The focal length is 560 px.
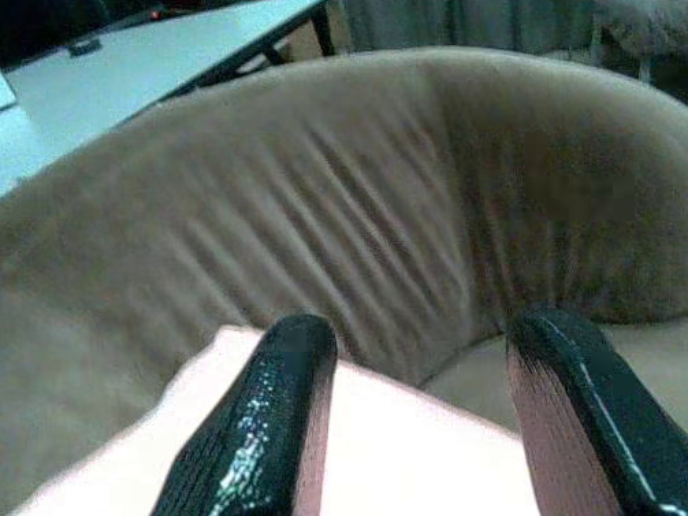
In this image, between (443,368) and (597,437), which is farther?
(443,368)

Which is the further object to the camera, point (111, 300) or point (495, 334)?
point (495, 334)

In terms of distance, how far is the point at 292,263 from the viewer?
0.556 meters

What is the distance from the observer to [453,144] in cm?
62.4

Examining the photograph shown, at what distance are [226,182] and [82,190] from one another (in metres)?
0.124

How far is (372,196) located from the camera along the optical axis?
0.603 m

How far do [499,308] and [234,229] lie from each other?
0.331 m

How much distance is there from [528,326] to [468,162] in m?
0.555

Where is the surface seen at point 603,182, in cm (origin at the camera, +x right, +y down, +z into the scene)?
(27.7, -8.0, 59.0)

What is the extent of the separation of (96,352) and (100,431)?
0.064m

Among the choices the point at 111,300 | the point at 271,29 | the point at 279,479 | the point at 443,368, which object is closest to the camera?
the point at 279,479

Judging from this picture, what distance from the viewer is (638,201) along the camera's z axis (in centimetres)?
58.3

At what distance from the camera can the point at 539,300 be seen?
0.658 m

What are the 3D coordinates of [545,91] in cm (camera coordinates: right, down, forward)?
(21.6, -17.9, 60.2)

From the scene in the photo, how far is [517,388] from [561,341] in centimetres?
2.1

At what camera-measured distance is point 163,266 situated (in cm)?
49.2

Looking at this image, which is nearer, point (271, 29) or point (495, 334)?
point (495, 334)

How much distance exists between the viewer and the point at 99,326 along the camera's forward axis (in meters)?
0.440

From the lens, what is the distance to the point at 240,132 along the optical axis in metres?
0.576

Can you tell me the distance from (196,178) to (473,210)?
0.300 m

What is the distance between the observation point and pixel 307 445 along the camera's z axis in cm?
6.6

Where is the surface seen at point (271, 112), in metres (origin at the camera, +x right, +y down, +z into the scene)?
(-0.075, -0.149, 0.595)

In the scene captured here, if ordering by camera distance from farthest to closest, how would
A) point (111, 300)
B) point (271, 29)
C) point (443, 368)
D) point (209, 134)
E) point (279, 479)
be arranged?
point (271, 29) > point (443, 368) > point (209, 134) > point (111, 300) > point (279, 479)
